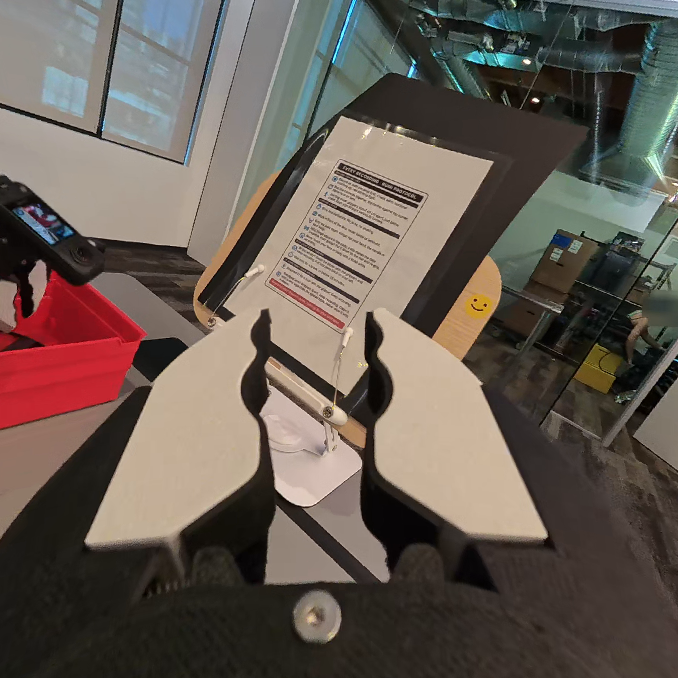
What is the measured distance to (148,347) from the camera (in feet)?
2.104

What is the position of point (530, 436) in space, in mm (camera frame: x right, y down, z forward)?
(38, 19, 83)

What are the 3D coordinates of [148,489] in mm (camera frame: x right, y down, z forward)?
(-33, 26, 69)

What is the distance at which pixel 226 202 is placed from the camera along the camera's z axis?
341.0 cm

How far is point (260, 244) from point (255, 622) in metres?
0.497

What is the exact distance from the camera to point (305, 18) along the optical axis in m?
3.178

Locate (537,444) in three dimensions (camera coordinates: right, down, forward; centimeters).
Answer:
(3.8, 2.0, 8.1)

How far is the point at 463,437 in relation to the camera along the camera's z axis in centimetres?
8.2

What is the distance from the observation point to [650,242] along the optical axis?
16.920ft

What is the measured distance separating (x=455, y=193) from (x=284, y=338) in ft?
0.794

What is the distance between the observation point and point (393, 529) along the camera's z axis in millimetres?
73

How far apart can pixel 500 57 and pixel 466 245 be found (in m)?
4.601

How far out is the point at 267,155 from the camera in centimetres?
353.5

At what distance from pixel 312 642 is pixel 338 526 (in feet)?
1.515

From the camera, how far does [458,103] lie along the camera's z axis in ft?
1.770

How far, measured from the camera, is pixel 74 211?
2.760 meters
